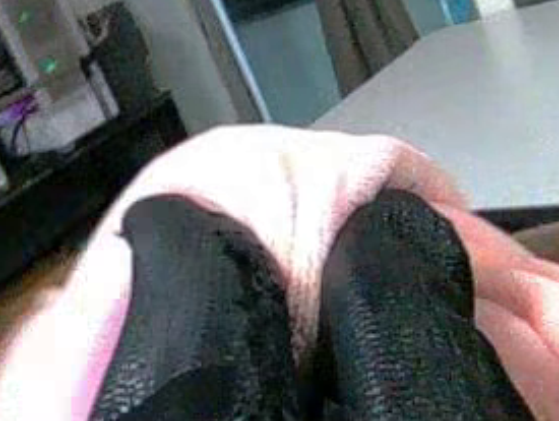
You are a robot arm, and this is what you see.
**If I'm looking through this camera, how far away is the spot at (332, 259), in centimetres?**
The distance between the lens and the spot at (332, 259) is 8.4 cm.

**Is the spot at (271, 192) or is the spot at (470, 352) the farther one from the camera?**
In this photo, of the spot at (271, 192) and the spot at (470, 352), the more distant one is the spot at (271, 192).

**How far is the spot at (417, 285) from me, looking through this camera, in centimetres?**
The spot at (417, 285) sits 7.7 cm from the camera.

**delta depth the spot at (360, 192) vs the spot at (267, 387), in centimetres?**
Subtracting the depth of the spot at (267, 387) from that of the spot at (360, 192) gives 3.0 cm.

